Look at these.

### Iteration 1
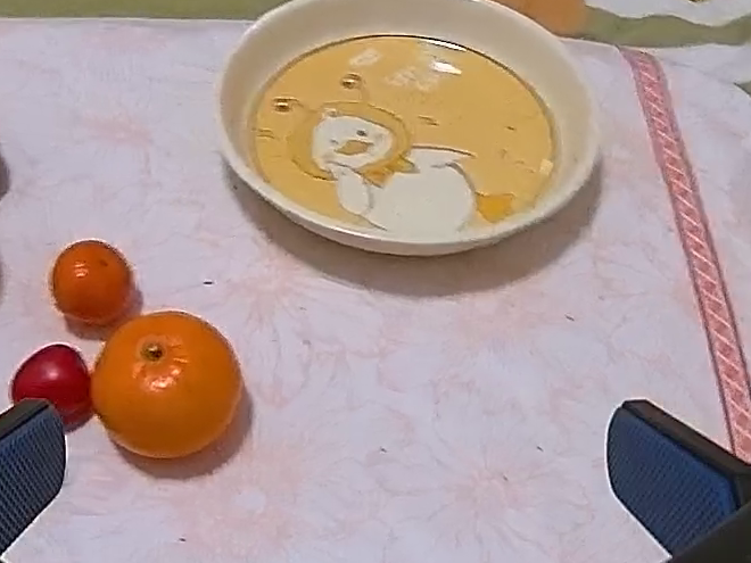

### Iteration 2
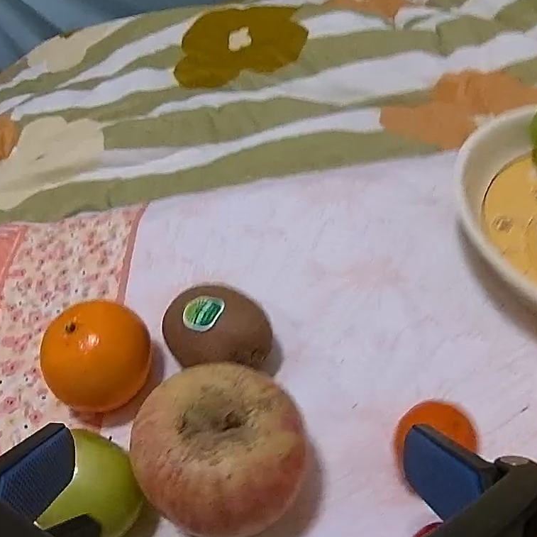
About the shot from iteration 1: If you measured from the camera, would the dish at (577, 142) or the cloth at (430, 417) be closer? the cloth
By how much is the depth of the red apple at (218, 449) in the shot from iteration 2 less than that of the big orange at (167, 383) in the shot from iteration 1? 124mm
